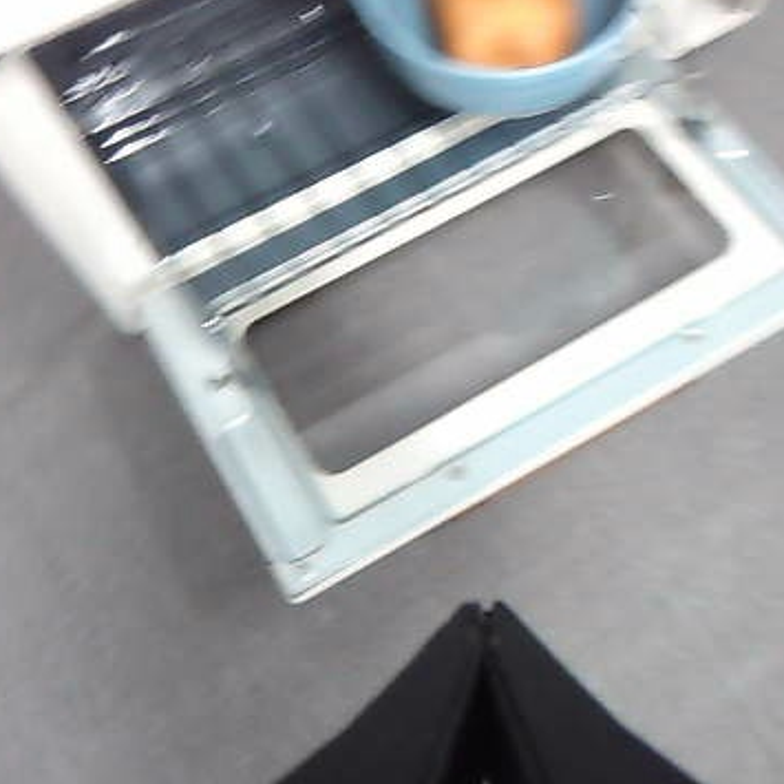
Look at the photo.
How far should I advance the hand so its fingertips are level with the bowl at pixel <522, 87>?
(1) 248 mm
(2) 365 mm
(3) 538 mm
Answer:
2
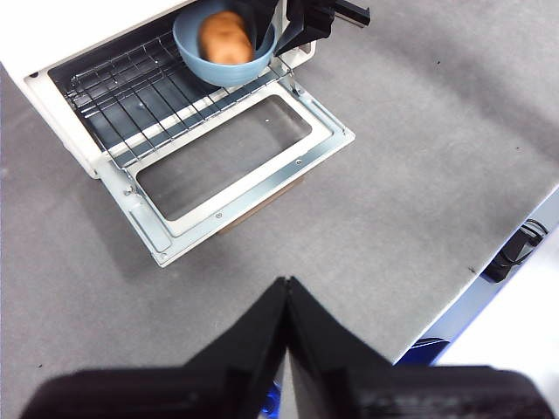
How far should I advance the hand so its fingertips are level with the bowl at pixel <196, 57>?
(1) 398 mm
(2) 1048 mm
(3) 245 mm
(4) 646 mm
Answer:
1
